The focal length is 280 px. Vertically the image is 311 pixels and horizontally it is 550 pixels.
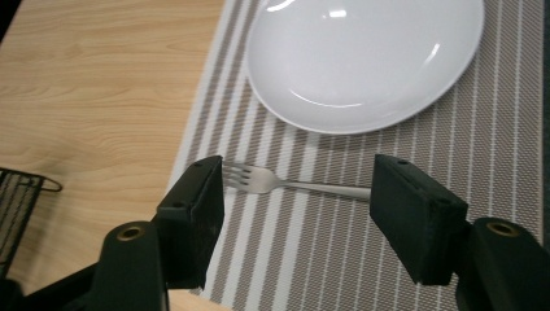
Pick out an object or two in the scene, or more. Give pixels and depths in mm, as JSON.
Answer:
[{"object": "rack", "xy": [16, 207], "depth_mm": 371}, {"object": "fork", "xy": [260, 180], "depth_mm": 254}, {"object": "plate", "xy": [362, 58], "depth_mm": 256}]

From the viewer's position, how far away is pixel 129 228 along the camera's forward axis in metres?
0.07

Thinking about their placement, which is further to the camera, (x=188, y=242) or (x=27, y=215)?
(x=27, y=215)

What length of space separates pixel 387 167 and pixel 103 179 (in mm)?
342

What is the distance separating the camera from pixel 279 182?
25.0 centimetres

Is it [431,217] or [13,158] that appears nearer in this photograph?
[431,217]

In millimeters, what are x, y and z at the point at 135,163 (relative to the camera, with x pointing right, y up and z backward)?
(-158, -9, -321)

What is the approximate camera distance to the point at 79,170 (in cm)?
35.1

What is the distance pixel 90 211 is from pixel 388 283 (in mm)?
322

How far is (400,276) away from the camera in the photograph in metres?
0.20

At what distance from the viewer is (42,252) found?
1.094 ft

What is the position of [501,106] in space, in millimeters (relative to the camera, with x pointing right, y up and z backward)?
(169, 37, -208)

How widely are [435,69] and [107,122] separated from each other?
37.0 cm

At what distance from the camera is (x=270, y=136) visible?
0.883 feet

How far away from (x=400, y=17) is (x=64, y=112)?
0.44 meters

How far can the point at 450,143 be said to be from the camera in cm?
21.3

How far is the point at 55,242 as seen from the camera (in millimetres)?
330
